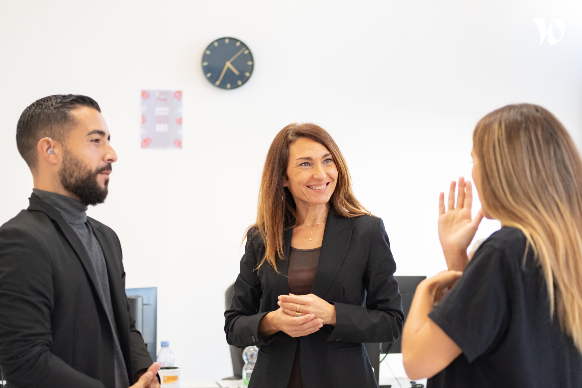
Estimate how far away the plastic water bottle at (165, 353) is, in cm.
278.3
